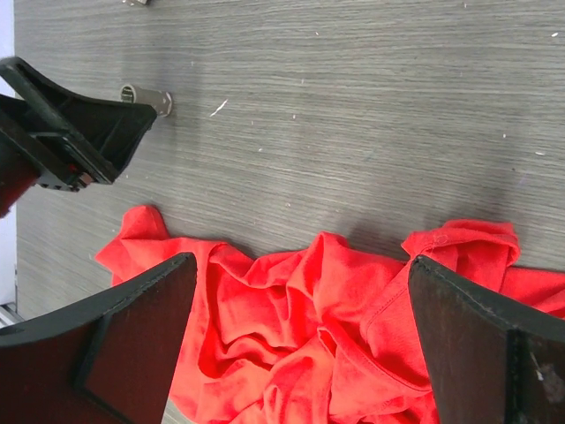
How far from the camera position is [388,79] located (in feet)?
0.84

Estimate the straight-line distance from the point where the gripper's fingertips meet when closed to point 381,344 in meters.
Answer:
0.12

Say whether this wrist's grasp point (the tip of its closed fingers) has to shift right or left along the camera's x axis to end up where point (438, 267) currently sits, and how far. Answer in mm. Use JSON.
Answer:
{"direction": "right", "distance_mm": 44}

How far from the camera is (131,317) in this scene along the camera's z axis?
99 millimetres

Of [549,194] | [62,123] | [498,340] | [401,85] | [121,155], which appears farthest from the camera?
[121,155]

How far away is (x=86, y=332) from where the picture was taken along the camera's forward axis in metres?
0.08

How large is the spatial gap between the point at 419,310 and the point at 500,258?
10.5 centimetres

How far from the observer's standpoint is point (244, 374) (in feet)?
1.09

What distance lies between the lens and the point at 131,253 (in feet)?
1.31

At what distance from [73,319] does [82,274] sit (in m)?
0.49

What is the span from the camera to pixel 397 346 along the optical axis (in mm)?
224

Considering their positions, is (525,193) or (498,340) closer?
(498,340)

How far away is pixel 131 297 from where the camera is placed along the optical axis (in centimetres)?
10.1

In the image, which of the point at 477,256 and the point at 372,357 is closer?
the point at 477,256

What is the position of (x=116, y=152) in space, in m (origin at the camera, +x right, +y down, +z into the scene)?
(-0.133, -0.048, 0.318)

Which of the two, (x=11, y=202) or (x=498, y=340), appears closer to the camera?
(x=498, y=340)

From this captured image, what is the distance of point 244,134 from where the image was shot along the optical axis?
1.106 ft

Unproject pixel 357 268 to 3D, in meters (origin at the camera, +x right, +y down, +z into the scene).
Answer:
(0.048, 0.036, 0.237)

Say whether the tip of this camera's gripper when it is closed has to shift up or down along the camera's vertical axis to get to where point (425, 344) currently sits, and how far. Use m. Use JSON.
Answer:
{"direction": "down", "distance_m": 0.025}

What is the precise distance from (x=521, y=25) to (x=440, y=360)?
0.20m

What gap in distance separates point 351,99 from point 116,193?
314 millimetres

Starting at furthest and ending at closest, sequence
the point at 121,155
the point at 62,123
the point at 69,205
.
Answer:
the point at 69,205, the point at 121,155, the point at 62,123

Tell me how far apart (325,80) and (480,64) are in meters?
0.11

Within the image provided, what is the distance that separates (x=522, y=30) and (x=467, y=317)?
19.6 cm

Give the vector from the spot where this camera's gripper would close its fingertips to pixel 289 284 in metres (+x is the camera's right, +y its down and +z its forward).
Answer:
(-0.001, 0.034, 0.132)

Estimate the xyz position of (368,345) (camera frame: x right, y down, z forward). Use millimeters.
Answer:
(56, 86, 241)

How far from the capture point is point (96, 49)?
1.503 ft
